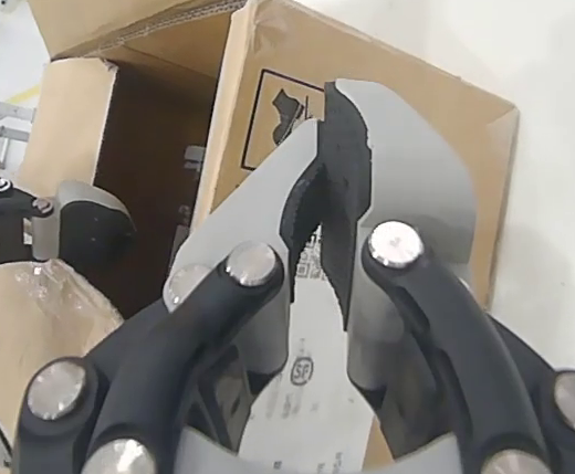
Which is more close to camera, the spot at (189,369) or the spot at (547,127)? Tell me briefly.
Going with the spot at (189,369).

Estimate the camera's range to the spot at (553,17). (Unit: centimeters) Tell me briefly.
Somewhere near 23.6 centimeters.

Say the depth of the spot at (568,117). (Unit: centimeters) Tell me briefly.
22.8 centimeters from the camera.

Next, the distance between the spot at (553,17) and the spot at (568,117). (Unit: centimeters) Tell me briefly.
roughly 5.4 centimeters

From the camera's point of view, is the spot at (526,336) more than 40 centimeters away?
No

